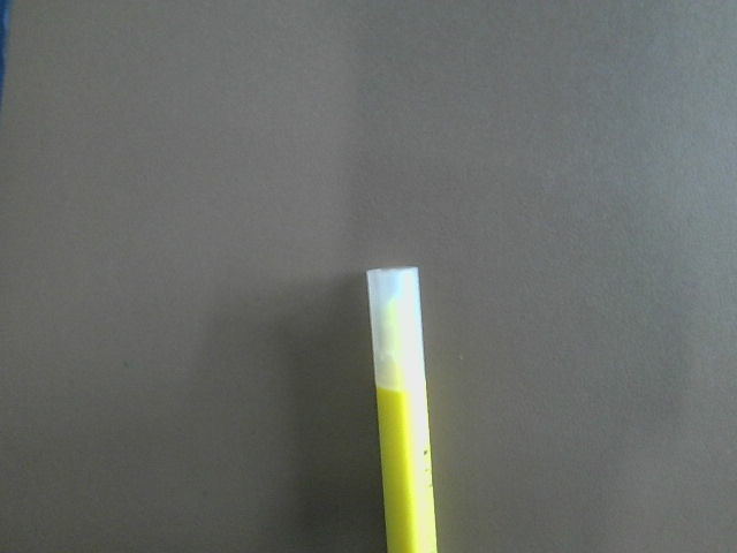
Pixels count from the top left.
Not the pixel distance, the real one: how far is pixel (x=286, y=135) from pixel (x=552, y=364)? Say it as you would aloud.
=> Eleven centimetres.
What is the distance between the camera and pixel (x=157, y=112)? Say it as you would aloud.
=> Sixteen centimetres.
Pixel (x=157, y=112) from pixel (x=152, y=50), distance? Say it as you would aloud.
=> Two centimetres.
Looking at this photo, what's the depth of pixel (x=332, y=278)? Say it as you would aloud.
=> Seventeen centimetres.
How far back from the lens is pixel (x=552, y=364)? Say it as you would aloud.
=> Seventeen centimetres.
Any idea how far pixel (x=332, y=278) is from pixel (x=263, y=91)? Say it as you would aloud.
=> Six centimetres.
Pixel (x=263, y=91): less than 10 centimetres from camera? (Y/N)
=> N.
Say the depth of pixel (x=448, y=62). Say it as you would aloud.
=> Sixteen centimetres.
